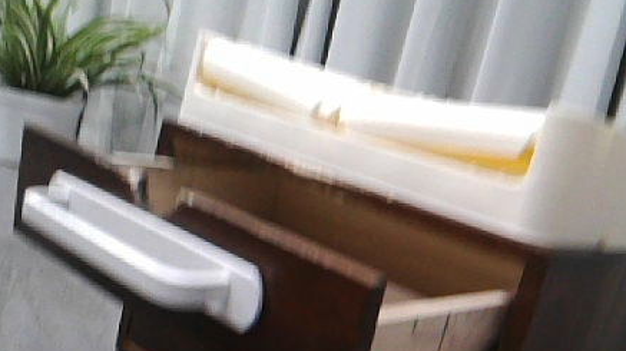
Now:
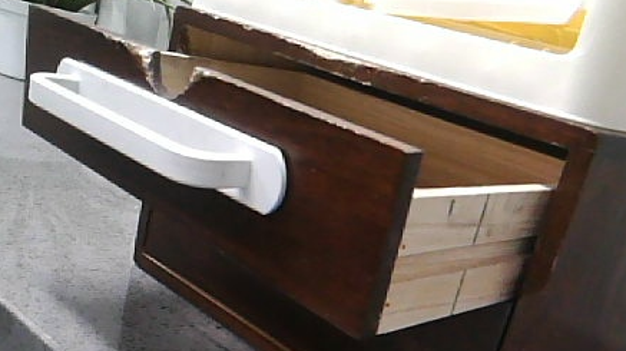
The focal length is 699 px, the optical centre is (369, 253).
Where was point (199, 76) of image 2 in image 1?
[183, 206]
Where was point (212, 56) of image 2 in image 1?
[197, 164]
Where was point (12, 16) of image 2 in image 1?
[3, 104]
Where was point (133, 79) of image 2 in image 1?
[122, 195]
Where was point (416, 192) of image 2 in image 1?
[381, 317]
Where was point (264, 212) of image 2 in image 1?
[240, 332]
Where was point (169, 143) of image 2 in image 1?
[156, 267]
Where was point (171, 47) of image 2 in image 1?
[158, 148]
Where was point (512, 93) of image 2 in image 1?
[472, 210]
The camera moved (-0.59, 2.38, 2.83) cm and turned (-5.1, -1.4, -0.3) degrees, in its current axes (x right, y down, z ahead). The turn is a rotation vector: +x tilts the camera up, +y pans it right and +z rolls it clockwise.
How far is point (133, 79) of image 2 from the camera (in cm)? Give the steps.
Match in image 1: (122, 195)
Lens distortion: small
Corrected for the turn = (122, 195) rotated by (5.1, 1.4, 0.3) degrees = (139, 131)
Parallax in y = 131 - 79 = 52 px
Pixels from centre = 131 - 253 = -122 px
Depth = (focal length × move down - pixels from centre × move ahead) / parallax = (699 × 2.38 - (-122) × 2.83) / 52 = (1663.62 - (-345.26)) / 52 = 2008.88 / 52 = 38.6 cm
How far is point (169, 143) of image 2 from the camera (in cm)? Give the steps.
Match in image 1: (156, 267)
Lens distortion: small
Corrected for the turn = (156, 267) rotated by (5.1, 1.4, 0.3) degrees = (174, 204)
Parallax in y = 204 - 143 = 61 px
Pixels from centre = 204 - 253 = -49 px
Depth = (focal length × move down - pixels from centre × move ahead) / parallax = (699 × 2.38 - (-49) × 2.83) / 61 = (1663.62 - (-138.67)) / 61 = 1802.29 / 61 = 29.5 cm
